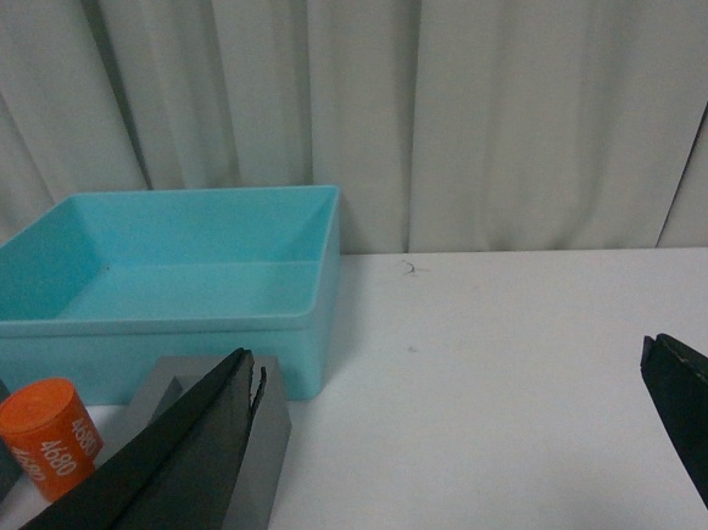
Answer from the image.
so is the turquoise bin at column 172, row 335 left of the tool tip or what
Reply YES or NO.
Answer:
YES
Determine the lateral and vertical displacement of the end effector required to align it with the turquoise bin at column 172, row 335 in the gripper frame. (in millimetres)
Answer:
176 millimetres to the left and 176 millimetres down
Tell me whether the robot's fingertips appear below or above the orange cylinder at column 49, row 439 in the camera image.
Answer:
above
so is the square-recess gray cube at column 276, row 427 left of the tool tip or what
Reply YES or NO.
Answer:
YES
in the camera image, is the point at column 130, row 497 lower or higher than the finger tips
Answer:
lower
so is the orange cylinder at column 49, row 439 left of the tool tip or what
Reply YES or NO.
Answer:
YES
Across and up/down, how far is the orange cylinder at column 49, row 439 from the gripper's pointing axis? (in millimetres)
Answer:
232 millimetres to the left and 199 millimetres down
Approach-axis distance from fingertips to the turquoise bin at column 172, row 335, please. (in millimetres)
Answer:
208 millimetres
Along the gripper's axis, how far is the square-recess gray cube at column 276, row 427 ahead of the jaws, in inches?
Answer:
6.4 inches
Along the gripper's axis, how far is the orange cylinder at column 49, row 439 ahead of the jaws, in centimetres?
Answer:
13.2 centimetres
